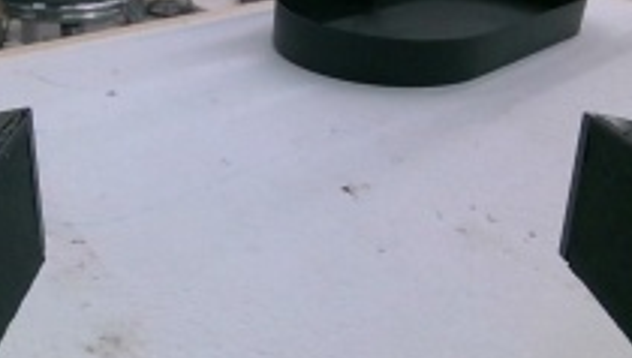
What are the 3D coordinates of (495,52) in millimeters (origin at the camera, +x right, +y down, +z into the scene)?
(113, -82, 428)

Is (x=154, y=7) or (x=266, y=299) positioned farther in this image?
(x=154, y=7)

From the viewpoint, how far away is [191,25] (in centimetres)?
47.9

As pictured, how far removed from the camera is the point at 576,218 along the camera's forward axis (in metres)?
0.10

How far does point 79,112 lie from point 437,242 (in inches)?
7.63

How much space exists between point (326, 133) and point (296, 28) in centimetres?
10.3

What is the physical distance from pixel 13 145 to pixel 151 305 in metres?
0.14

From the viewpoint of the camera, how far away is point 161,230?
0.814 ft

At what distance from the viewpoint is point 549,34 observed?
0.48 m

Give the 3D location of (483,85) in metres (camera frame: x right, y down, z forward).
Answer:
(0.102, -0.058, 0.414)

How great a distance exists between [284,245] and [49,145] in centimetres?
13.1

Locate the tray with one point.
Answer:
(428, 25)

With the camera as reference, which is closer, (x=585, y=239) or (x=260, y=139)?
(x=585, y=239)

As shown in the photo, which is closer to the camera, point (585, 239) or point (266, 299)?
point (585, 239)

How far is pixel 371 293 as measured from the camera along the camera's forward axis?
22.9 centimetres

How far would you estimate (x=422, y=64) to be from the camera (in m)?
0.39

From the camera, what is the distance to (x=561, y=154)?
33.7 centimetres

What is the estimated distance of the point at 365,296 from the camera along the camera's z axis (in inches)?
8.95
